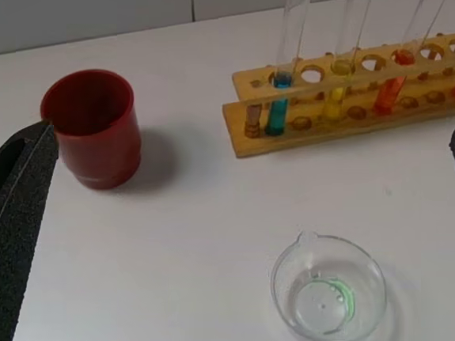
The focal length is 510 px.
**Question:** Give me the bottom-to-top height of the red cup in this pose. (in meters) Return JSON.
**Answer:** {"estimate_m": 0.087}

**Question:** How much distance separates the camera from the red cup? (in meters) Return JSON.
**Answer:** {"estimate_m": 0.503}

